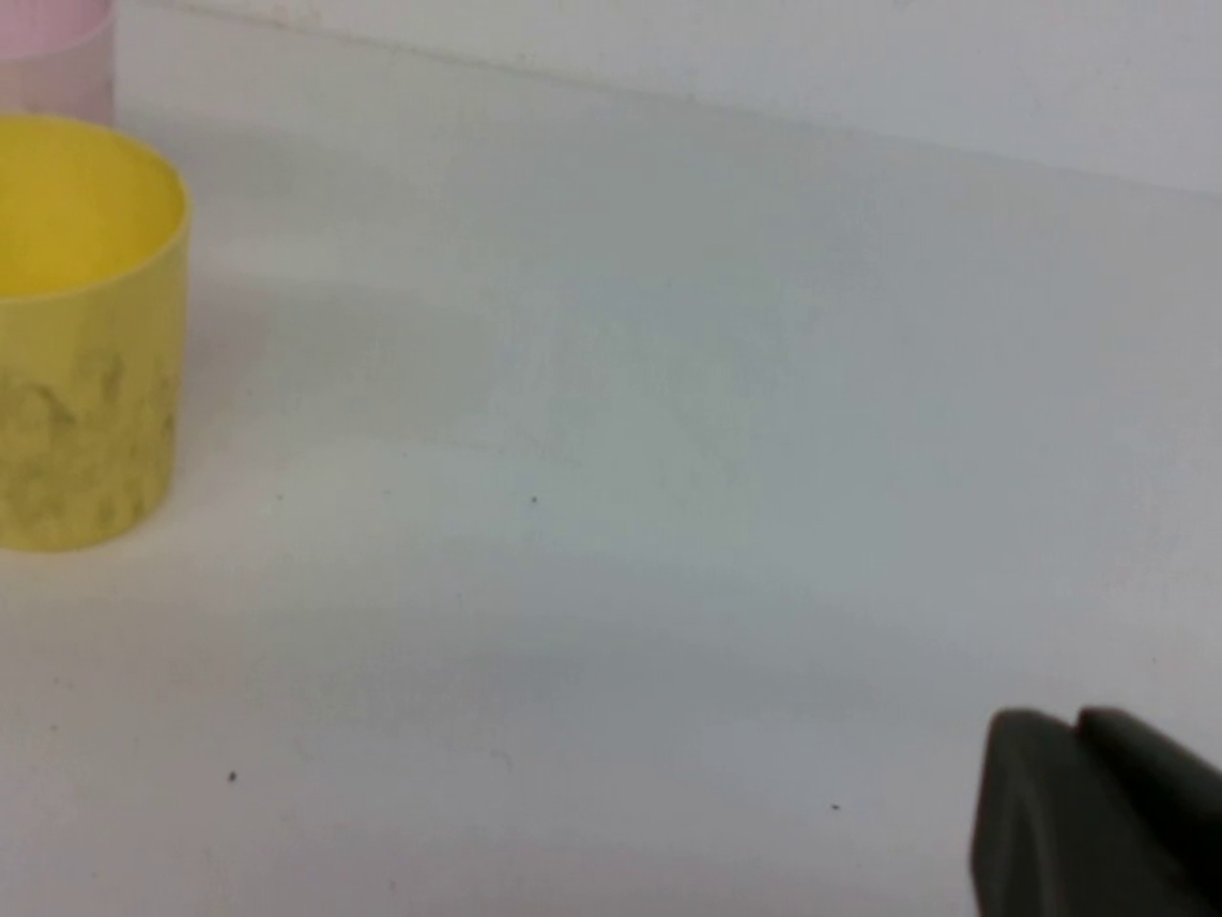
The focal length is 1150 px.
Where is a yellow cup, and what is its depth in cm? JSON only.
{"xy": [83, 335], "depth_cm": 24.2}
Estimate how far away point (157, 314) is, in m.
0.26
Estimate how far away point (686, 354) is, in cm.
40.9
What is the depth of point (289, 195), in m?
0.43
